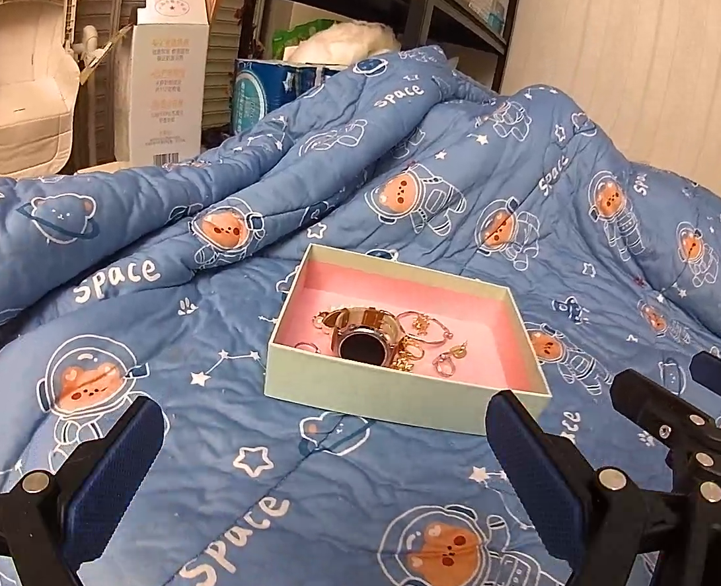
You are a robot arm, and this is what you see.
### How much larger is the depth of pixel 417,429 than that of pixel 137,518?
~4.4 inches

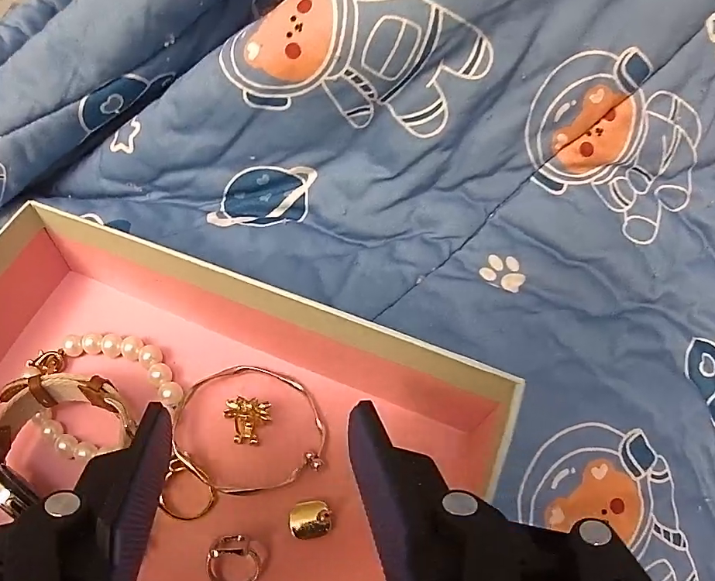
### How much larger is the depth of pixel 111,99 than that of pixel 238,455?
~1.4 inches

